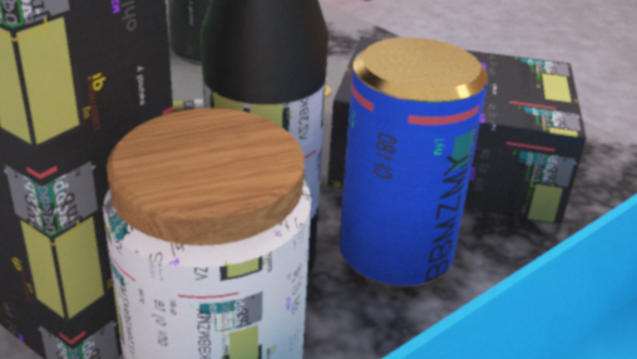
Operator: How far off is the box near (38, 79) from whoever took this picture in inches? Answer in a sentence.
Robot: It's roughly 9.6 in from the lens.
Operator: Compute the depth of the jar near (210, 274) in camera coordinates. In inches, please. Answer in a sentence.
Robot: It's roughly 9.6 in from the lens.
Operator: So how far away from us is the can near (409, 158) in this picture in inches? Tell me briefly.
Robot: Somewhere near 13.4 in.
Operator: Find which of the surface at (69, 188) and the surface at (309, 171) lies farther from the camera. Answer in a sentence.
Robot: The farther one is the surface at (309, 171).
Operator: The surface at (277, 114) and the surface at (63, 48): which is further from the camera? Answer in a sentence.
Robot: It's the surface at (277, 114).
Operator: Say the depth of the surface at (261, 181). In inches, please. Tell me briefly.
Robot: 9.8 in or so.
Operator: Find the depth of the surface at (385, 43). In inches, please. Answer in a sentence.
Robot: It's about 14.3 in away.
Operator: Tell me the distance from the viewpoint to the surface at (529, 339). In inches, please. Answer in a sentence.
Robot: The camera is 12.4 in from the surface at (529, 339).
